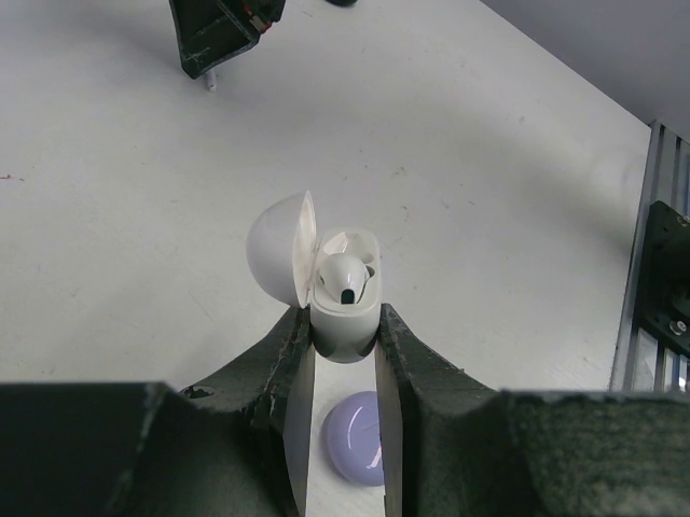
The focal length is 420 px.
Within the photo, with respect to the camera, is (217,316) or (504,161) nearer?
(217,316)

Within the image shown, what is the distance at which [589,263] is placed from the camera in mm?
397

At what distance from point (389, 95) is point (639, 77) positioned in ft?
1.428

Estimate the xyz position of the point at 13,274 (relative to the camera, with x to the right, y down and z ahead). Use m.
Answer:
(-0.175, 0.006, 0.220)

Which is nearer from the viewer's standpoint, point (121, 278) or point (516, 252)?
point (121, 278)

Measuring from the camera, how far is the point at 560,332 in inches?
13.39

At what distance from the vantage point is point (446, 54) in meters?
0.492

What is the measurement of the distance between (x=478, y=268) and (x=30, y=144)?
1.058ft

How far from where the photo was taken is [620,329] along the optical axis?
0.372m

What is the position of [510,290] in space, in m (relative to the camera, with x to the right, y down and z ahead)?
(0.134, 0.022, 0.342)

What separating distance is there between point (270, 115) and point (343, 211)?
0.337 ft

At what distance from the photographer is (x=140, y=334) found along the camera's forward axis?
228mm

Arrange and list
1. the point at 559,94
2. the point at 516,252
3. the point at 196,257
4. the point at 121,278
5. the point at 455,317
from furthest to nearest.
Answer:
the point at 559,94, the point at 516,252, the point at 455,317, the point at 196,257, the point at 121,278

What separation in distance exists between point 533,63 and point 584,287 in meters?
0.346

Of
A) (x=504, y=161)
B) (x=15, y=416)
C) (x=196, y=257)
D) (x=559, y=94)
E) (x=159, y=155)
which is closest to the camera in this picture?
(x=15, y=416)

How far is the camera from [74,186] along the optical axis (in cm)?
25.5

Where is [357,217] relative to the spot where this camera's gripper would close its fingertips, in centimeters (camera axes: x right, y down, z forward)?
(0.9, -5.3, 17.3)

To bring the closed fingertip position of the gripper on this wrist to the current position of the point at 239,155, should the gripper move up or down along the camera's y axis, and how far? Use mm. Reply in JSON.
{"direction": "up", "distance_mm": 97}

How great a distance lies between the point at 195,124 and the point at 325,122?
107 millimetres

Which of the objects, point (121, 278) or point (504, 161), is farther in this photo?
point (504, 161)

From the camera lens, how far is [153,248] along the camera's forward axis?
0.832ft

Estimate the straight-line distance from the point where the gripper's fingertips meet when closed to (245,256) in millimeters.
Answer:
141

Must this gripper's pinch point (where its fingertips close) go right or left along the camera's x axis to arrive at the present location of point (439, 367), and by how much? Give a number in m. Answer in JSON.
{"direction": "right", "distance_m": 0.020}

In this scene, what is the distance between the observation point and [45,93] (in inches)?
10.98

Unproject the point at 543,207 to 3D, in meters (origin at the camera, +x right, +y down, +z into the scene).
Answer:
(0.195, -0.055, 0.414)

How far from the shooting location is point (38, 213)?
23.9 cm

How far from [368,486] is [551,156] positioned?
40.0 centimetres
